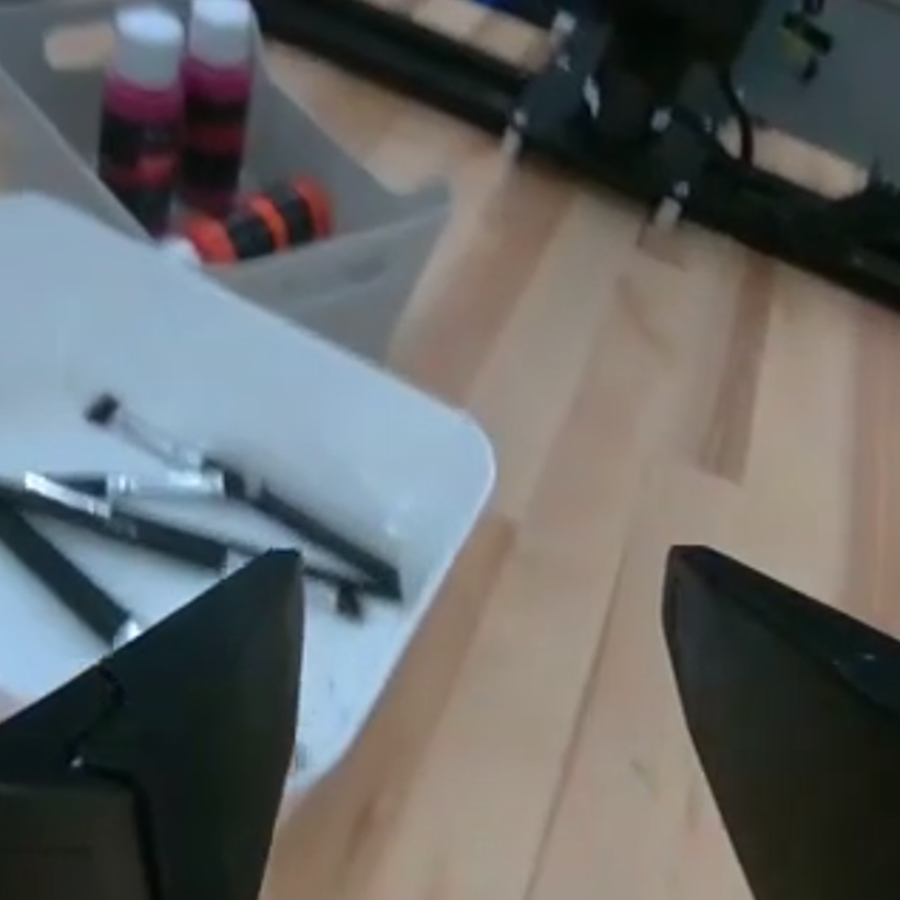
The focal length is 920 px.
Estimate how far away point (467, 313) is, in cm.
46.0
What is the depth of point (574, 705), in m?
0.324
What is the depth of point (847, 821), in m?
0.071
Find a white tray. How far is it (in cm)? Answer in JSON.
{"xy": [63, 319], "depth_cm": 33.7}
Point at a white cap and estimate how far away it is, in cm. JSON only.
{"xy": [146, 26], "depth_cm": 36.7}
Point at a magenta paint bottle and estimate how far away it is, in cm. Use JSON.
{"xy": [140, 97], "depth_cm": 37.9}
